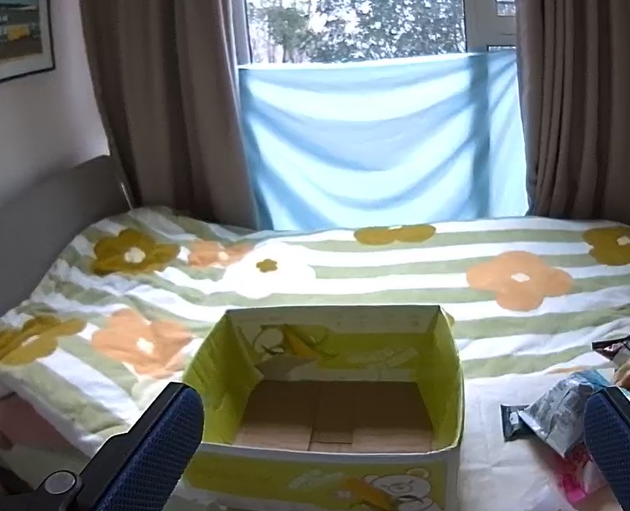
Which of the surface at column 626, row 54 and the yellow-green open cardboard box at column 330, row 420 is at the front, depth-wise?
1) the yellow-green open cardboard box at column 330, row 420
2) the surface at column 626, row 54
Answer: 1
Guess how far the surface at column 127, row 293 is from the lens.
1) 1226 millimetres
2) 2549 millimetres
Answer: 1
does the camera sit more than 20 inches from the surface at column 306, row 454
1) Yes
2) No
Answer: 2
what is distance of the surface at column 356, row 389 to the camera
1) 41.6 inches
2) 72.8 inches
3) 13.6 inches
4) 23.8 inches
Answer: 4
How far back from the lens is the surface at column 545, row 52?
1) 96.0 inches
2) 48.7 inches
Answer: 2
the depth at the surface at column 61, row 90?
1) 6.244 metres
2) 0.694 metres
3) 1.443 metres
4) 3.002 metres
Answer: 3
